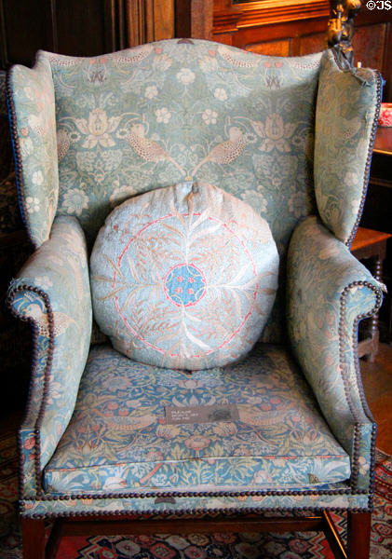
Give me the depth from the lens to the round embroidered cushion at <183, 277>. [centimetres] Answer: 216.3 cm
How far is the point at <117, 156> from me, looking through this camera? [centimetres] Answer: 233.4 cm
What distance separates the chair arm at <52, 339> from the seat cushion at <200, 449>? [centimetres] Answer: 36.2 cm
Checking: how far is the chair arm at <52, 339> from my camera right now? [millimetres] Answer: 1955 mm
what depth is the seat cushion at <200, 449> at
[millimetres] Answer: 1926 mm
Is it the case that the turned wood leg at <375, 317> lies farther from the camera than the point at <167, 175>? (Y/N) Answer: Y
